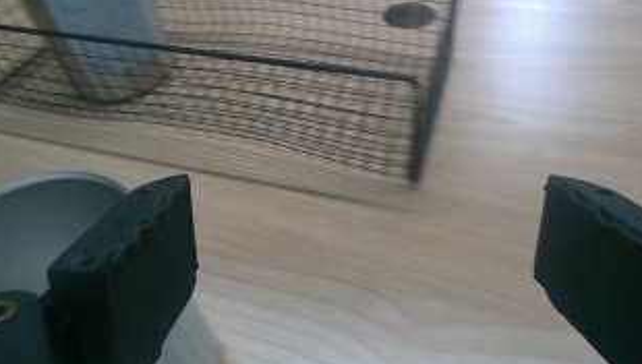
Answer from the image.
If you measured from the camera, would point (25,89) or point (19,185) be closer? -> Point (19,185)
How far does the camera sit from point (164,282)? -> 7.9 cm
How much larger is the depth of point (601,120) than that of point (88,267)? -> 23.7 cm
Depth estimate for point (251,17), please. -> 44.0 cm
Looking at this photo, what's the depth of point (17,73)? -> 40.0 cm
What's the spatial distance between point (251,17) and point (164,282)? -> 40.5 cm
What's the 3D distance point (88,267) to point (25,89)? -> 40.6 cm
